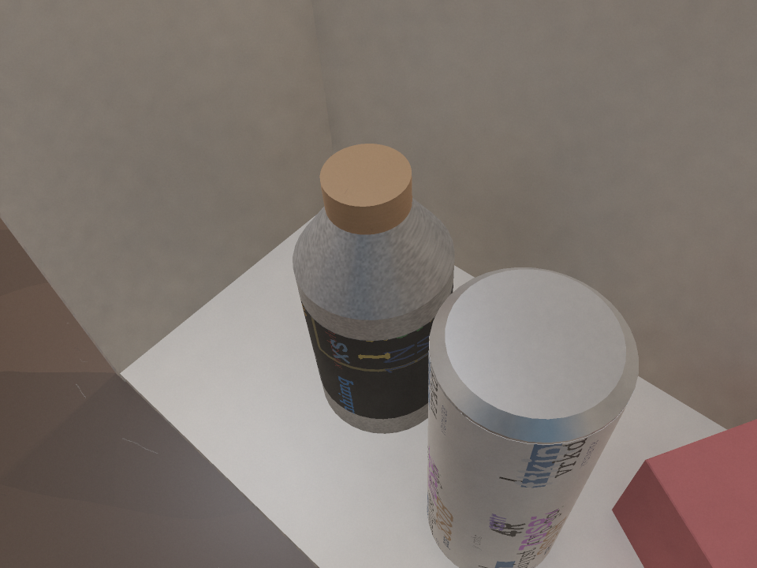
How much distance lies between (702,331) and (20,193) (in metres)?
0.266

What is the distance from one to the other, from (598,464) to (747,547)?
3.03 inches

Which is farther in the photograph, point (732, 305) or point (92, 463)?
point (92, 463)

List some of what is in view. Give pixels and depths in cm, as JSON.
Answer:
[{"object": "can", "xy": [520, 410], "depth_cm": 15.1}]

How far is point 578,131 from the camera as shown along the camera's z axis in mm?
238

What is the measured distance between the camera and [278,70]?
11.82 inches

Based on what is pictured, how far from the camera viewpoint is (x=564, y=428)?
0.150 metres

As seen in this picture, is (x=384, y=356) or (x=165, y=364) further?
(x=165, y=364)

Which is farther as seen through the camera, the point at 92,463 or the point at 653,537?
the point at 92,463

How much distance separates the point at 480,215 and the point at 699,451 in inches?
5.47

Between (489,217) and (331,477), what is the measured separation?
139 millimetres

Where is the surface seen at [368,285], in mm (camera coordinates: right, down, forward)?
(-3, 0, 219)

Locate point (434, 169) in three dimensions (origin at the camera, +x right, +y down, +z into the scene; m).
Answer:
(0.027, -0.055, 0.310)

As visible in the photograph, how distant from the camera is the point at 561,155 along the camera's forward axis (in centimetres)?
25.1

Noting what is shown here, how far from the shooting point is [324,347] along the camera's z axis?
25.1cm

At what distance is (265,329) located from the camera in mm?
333

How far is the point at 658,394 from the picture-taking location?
29.8 centimetres

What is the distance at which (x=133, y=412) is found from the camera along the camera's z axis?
317 millimetres
